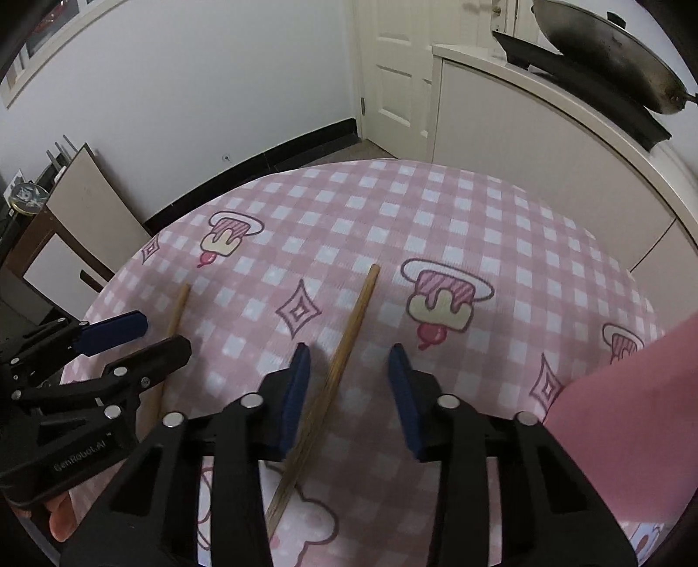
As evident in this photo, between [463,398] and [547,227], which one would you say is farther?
[547,227]

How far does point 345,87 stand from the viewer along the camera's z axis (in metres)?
1.204

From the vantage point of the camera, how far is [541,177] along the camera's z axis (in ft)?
0.853

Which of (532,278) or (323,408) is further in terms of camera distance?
(532,278)

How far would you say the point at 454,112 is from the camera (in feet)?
1.075

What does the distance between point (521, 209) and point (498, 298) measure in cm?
8.4

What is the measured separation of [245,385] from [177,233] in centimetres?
14.2

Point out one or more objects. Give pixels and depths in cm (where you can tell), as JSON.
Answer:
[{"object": "door", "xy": [397, 66], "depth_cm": 87.3}, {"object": "holder", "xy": [624, 415]}]

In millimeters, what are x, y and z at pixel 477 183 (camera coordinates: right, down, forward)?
(100, -77, 181)

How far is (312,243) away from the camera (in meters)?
0.164

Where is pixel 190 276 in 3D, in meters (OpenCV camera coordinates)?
(-0.107, -0.005, 0.162)

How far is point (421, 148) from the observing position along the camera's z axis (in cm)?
111.3

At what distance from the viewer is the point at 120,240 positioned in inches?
31.68

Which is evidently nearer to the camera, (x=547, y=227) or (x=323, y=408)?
(x=323, y=408)

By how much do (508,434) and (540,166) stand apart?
0.336 metres

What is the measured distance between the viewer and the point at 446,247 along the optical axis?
15.3 centimetres

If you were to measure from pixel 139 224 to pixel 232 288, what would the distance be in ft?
4.471

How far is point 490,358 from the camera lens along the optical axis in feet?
0.383
